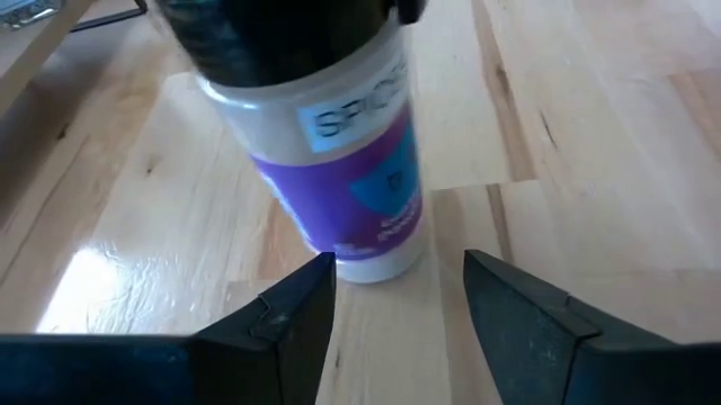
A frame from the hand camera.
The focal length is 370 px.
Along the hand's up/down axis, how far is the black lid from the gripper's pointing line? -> up by 6 centimetres
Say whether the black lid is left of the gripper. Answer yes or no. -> yes
